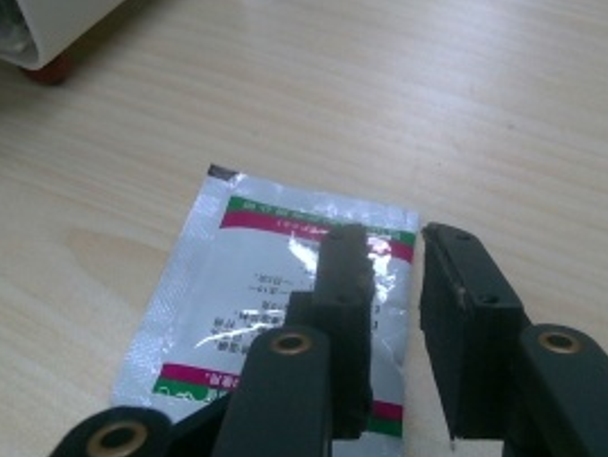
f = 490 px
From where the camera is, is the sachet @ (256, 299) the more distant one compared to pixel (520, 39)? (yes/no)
No.
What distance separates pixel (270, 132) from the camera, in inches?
7.2 in.
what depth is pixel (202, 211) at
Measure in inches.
5.9 in.
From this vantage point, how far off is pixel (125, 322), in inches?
5.4 in.
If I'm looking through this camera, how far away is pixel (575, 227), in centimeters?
16.0 cm.
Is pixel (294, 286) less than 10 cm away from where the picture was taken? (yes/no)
No.
